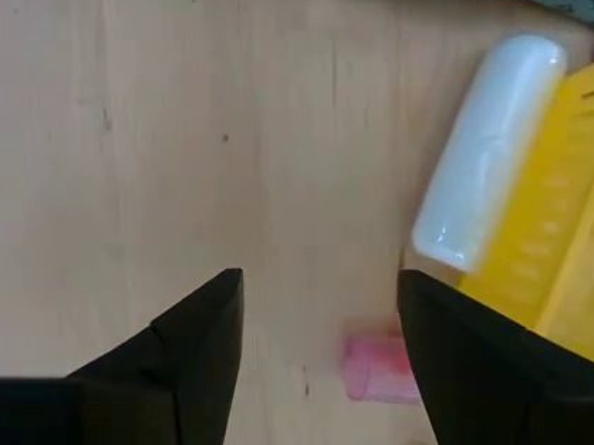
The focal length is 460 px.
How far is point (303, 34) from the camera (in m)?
0.174
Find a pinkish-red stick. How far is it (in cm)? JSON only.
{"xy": [374, 367], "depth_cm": 18.8}
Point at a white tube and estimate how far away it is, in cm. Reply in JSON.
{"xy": [481, 172], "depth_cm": 17.5}
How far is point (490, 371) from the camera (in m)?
0.068
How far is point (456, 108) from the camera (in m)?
0.194
